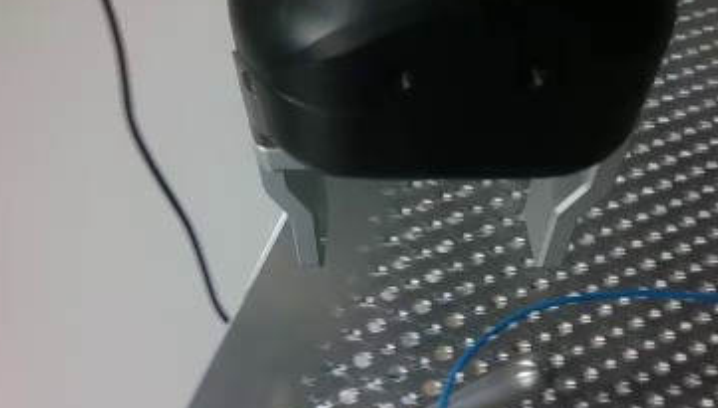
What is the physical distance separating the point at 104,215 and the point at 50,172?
1.62 inches

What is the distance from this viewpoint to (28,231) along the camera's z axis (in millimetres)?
331

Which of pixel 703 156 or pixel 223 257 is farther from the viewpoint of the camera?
pixel 703 156

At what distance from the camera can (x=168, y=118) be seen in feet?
1.217

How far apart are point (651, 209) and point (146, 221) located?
12.08 inches

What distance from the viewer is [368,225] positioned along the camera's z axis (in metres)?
0.351

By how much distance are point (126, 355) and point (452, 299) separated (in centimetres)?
17.5

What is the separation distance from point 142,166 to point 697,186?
349 millimetres

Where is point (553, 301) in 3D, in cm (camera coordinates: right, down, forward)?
(11.1, 5.6, 33.9)

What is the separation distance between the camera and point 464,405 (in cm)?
22.0

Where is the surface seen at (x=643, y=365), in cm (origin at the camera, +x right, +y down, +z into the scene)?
(16.2, 9.2, 33.6)

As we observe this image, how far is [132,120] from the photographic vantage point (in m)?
0.365

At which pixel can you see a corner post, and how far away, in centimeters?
(488, 391), 19.9 centimeters

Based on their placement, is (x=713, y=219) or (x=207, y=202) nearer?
(x=207, y=202)

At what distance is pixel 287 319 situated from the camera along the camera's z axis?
323mm

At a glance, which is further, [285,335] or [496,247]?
[496,247]

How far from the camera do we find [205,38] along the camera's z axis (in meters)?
0.400

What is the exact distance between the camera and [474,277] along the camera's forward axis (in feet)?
1.134
